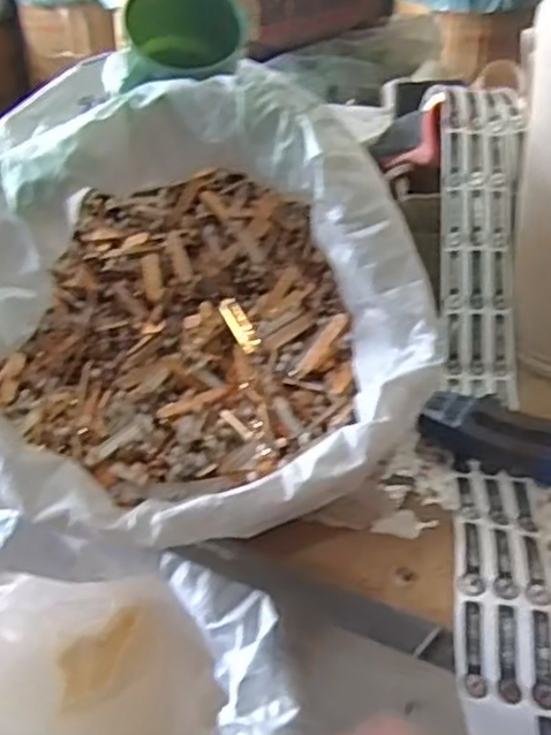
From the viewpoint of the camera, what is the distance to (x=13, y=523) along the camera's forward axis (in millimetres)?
625

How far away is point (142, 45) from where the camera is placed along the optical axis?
59.3 cm

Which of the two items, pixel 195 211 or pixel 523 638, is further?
pixel 195 211

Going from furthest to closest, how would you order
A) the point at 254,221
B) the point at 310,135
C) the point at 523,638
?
the point at 254,221 > the point at 310,135 > the point at 523,638

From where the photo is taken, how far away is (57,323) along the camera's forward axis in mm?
679

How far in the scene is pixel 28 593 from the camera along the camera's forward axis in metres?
0.746

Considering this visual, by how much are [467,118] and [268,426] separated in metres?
0.390

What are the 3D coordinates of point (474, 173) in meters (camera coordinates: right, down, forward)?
(0.184, -0.181, 0.726)

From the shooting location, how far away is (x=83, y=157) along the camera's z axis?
54.5cm

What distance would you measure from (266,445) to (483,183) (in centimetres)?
35.2

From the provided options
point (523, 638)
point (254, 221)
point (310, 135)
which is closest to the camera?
point (523, 638)

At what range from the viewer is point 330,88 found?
1.872m

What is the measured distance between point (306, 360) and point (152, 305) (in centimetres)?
14.3

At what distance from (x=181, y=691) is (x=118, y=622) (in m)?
0.085

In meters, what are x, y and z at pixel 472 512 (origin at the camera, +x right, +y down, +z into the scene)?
(0.132, 0.098, 0.533)

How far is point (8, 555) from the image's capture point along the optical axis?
0.632 m

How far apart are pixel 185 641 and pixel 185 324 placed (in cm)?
30.4

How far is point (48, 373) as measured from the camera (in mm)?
619

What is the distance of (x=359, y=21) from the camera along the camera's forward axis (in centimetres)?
203.2

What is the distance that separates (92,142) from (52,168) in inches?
1.54

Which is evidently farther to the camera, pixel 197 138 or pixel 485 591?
pixel 197 138

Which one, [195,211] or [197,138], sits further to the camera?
[195,211]

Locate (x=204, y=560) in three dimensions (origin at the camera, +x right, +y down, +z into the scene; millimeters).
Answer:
(-53, 144, 574)
